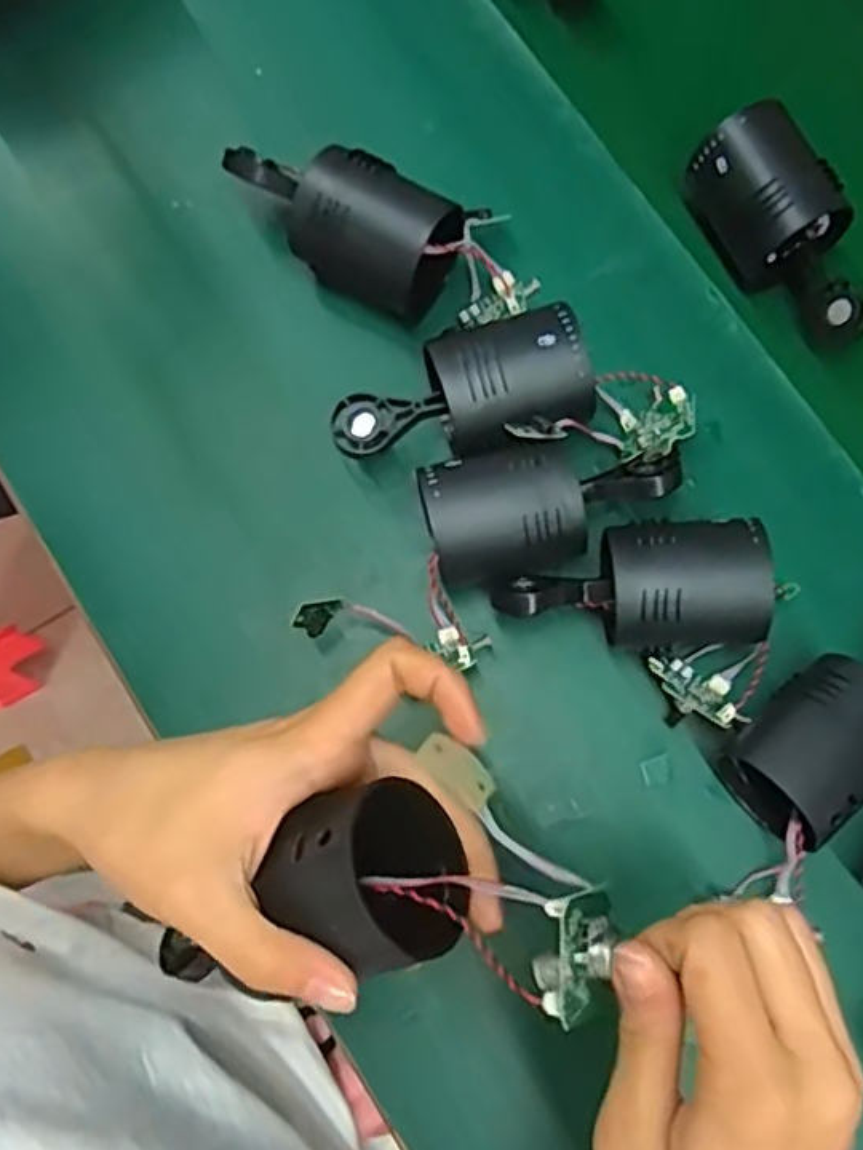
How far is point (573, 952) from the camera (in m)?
0.252
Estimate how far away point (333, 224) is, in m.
0.405
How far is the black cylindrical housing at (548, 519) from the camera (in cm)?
40.3
